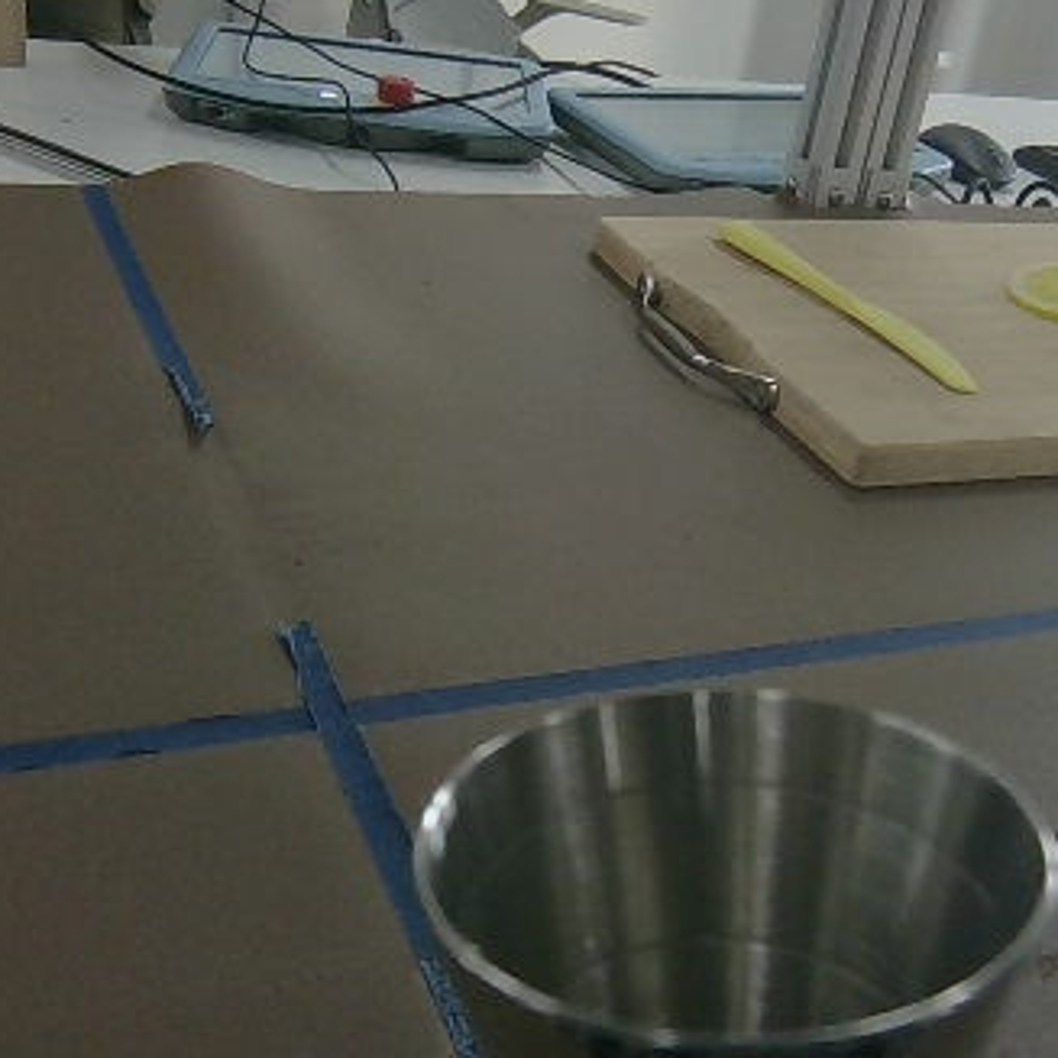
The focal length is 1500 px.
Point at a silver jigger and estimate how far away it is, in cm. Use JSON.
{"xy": [736, 920], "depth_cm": 19.8}
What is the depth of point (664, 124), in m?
1.24
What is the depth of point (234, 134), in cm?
111.9
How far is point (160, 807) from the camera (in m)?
0.34
